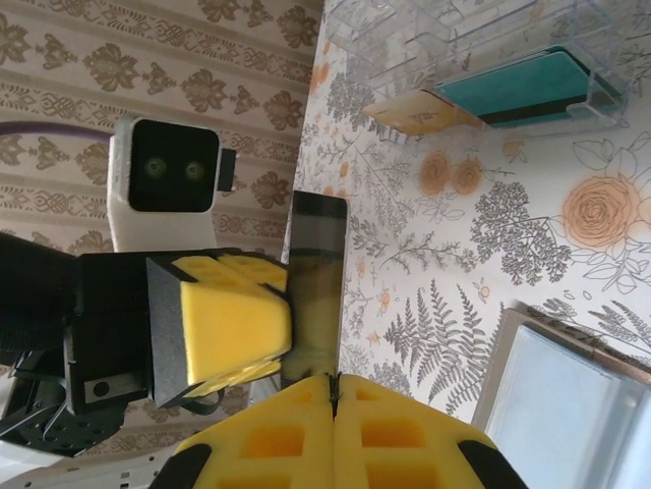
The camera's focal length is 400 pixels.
how much behind the surface at column 209, row 274 is the surface at column 145, row 159
2.6 cm
If I'm looking through this camera, how far away is the yellow-orange card at pixel column 422, row 111?
31.1 cm
Check if the surface at column 21, row 99 is closer to camera than the teal card at pixel column 529, row 86.
No
So how far away from us is the surface at column 300, row 197 in this picture?
12.2 cm
Which is the more faraway one, the surface at column 177, row 356 or the surface at column 110, row 301?
The surface at column 110, row 301
the surface at column 34, row 249 further than 10 cm from cam
Yes
Can you measure the teal card at pixel column 529, row 86 to the yellow-orange card at pixel column 422, row 111?
10.0 cm
